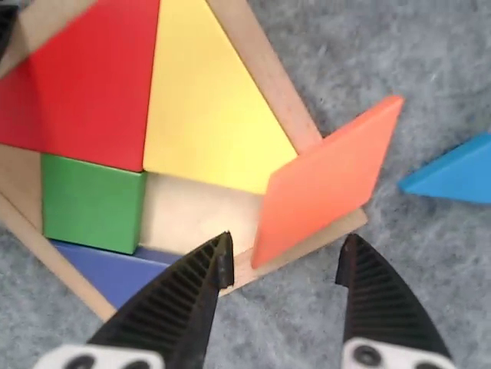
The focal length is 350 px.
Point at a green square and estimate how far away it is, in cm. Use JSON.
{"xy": [88, 200], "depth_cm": 14.8}
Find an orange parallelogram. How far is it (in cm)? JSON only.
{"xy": [321, 180], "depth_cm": 13.9}
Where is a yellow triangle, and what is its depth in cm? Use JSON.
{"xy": [208, 100], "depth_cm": 13.1}
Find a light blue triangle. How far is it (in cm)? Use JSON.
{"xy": [453, 168], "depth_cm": 13.6}
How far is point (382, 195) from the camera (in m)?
0.148
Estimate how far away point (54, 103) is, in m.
0.132
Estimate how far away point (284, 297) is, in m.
0.167
